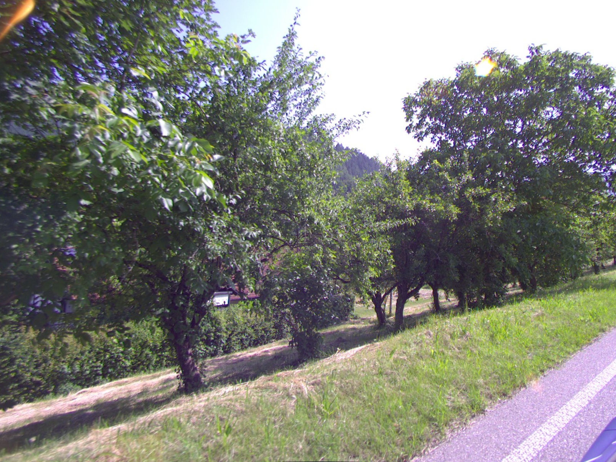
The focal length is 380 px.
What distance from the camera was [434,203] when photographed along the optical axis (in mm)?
8428

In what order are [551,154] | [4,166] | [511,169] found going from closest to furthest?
[4,166] → [511,169] → [551,154]

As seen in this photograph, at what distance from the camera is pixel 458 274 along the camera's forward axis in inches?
371

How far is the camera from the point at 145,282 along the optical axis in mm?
6021

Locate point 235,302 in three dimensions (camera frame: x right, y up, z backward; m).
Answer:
(-6.52, -6.13, -34.64)

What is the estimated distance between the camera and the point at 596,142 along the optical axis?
10808 mm

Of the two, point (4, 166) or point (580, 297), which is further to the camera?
point (580, 297)

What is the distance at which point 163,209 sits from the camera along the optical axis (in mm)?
4214

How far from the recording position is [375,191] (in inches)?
367

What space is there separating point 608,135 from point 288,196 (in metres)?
11.7

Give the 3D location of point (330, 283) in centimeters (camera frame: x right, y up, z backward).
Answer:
(41, -91, -690)

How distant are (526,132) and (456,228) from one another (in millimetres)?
3592

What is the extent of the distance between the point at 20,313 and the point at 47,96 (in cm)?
3131

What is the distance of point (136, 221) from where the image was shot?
13.7ft

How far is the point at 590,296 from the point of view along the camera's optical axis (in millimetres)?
8079

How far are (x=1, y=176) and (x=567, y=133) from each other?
40.3 ft

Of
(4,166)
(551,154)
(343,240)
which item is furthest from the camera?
(551,154)

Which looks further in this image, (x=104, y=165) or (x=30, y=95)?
(x=104, y=165)

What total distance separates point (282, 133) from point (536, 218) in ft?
29.5

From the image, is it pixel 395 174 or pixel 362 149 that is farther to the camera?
pixel 395 174

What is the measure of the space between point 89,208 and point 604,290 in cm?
1096

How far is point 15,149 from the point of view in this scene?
11.7ft

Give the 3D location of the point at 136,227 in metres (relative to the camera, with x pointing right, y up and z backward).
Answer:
(-2.00, 0.04, -4.53)
